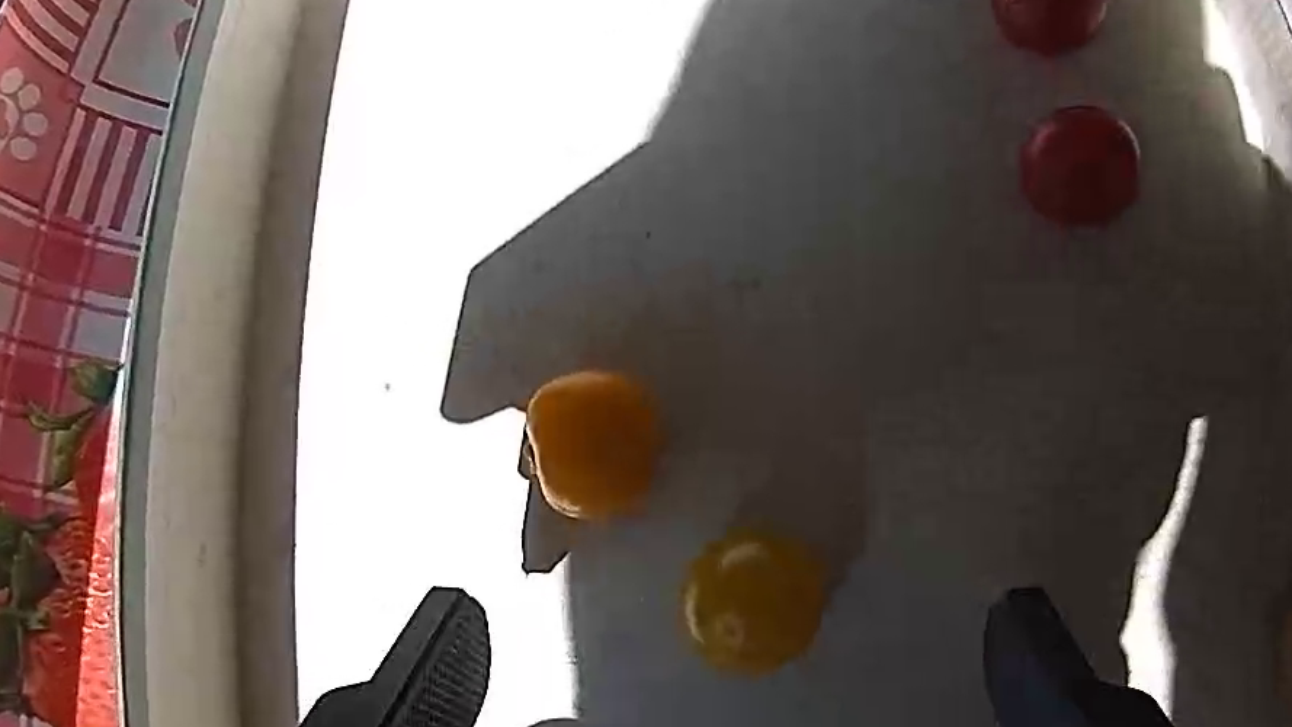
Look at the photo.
The true width of the orange fruit seen at x=593, y=441 is 0.8 inches.
The true width of the yellow fruit seen at x=753, y=599 is 0.8 inches.
A straight line from the yellow fruit seen at x=753, y=599 to the shallow white box seen at x=247, y=189 would be 4.8 inches long.
From the viewpoint of this photo, the yellow fruit seen at x=753, y=599 is 4.9 inches away.
